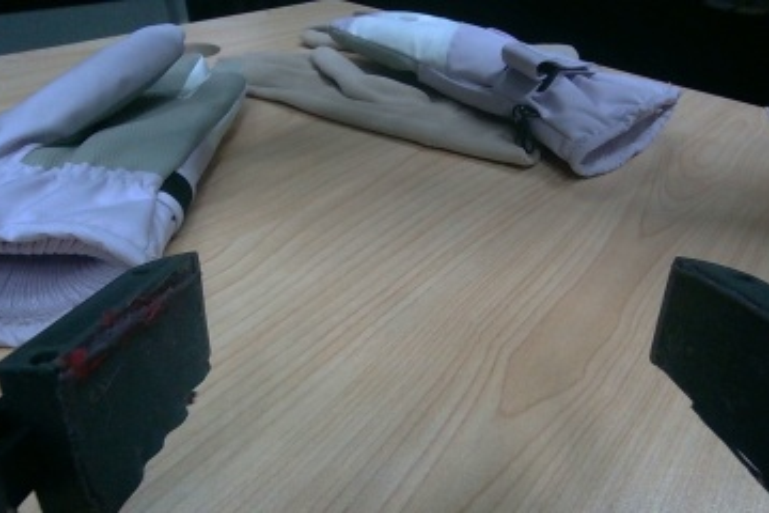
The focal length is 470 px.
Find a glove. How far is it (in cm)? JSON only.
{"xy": [594, 112], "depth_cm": 25.2}
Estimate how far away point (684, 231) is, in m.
0.222
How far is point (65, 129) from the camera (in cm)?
20.6
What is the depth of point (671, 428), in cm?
14.1
